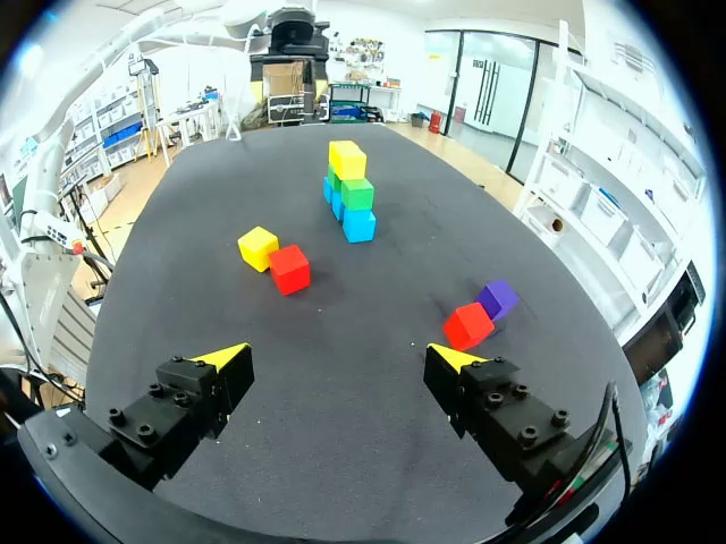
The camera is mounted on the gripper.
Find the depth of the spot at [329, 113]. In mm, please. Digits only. 3269
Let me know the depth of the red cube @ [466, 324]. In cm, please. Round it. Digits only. 17
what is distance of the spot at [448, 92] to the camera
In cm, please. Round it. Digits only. 303
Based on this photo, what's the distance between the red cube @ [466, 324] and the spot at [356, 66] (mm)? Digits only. 4273
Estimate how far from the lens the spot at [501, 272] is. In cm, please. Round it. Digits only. 25
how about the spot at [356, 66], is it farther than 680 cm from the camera no
